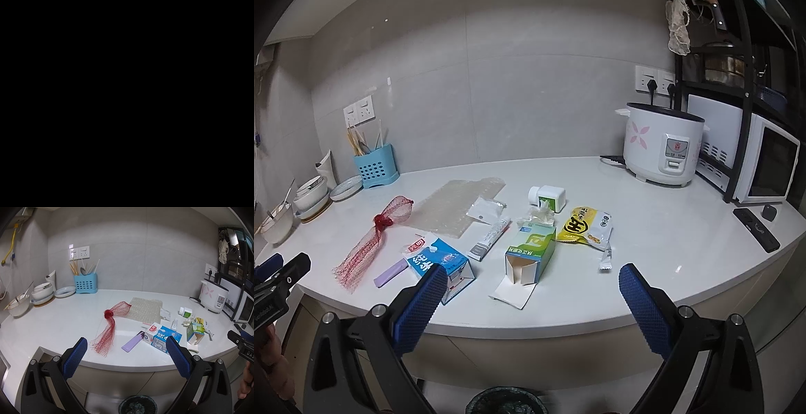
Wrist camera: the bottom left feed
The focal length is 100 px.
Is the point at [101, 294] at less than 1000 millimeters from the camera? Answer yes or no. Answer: Yes
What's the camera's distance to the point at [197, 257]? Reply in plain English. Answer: Somewhere near 511 millimeters.
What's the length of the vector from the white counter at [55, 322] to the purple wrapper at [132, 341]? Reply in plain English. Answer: Around 345 millimeters, point to point.
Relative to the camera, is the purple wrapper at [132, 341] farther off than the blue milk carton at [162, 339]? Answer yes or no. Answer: Yes
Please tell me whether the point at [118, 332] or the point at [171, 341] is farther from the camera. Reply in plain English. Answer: The point at [118, 332] is the farther one.
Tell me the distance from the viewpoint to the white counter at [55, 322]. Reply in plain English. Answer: 354 millimeters from the camera.
